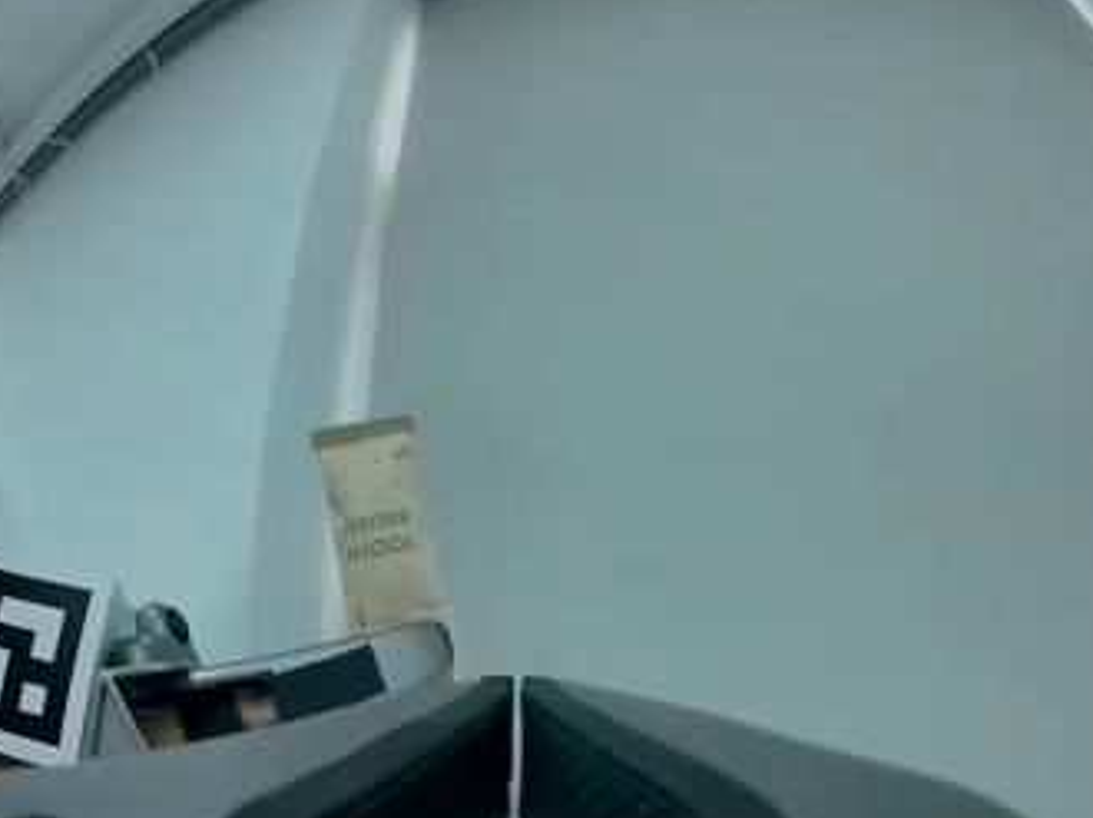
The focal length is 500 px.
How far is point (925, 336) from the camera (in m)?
0.50
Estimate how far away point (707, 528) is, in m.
0.54
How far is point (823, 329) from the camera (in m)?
0.55
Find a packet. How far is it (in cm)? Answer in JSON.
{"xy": [379, 528], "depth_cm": 21.4}
